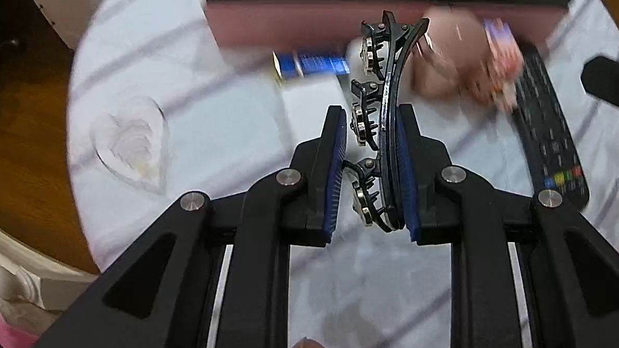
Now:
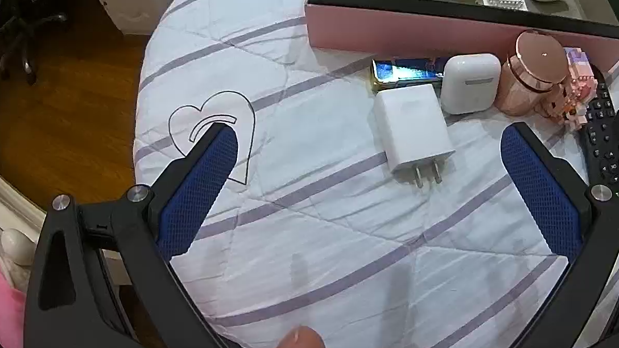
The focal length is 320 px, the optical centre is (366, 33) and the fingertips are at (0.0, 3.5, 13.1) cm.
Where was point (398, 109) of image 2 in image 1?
[299, 103]
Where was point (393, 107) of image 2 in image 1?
[294, 102]
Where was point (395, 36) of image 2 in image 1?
[302, 27]
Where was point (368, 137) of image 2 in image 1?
[273, 133]
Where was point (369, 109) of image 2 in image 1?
[274, 104]
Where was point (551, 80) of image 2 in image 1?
[469, 60]
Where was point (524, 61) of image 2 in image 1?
[432, 42]
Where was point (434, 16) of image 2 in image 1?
[339, 2]
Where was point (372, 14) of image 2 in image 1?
[274, 7]
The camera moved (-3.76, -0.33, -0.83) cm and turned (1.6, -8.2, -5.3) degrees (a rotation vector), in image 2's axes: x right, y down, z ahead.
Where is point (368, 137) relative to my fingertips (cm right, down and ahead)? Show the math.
In image 1: (273, 133)
Lens distortion: too large to triangulate
Depth ≈ 20.1 cm
Right of the camera ≈ 0.1 cm
Down from the camera ≈ 6.8 cm
From the fingertips = (right, down, depth) - fingertips = (0.1, 6.8, 20.1) - (0.0, 3.5, 13.1) = (0.1, 3.3, 7.0) cm
Would closing now pinch that exact spot? no
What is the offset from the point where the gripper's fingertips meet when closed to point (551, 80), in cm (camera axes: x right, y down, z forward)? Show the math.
In image 1: (469, 60)
Lens distortion: too large to triangulate
Depth ≈ 18.5 cm
Right of the camera ≈ 12.3 cm
Down from the camera ≈ 3.1 cm
From the fingertips = (right, down, depth) - fingertips = (12.3, 3.1, 18.5) - (0.0, 3.5, 13.1) = (12.3, -0.4, 5.4) cm
Would closing now pinch that exact spot? no
